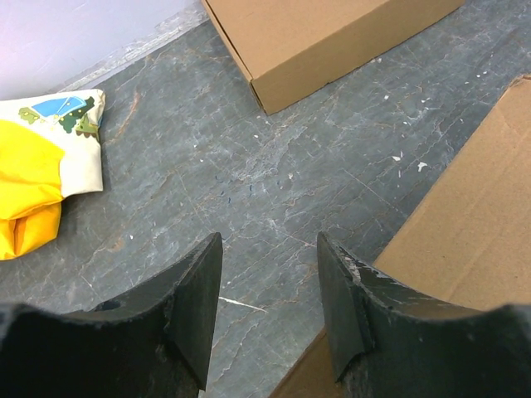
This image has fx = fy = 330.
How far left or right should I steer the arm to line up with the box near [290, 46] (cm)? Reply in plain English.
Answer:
Around 2.5 centimeters right.
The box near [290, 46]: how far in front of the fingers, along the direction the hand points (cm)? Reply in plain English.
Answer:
The box near [290, 46] is 25.3 centimeters ahead.
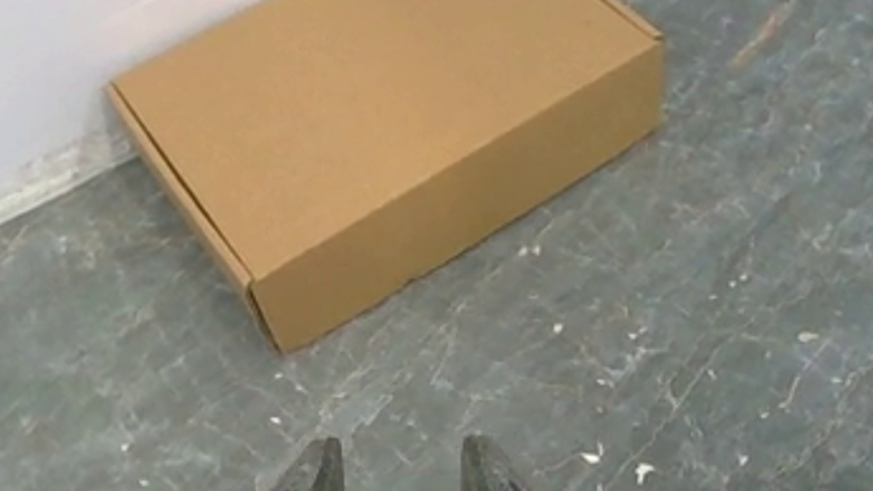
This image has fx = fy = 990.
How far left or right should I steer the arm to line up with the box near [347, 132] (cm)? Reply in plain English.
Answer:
Around 2.5 centimeters left.
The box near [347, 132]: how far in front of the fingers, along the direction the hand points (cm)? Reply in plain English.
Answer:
The box near [347, 132] is 33.2 centimeters ahead.
